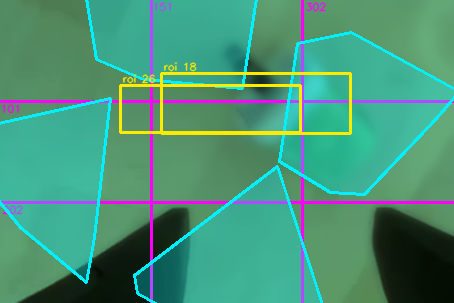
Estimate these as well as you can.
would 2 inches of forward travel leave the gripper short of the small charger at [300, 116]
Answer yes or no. no
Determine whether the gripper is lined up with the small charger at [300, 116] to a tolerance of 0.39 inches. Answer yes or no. no
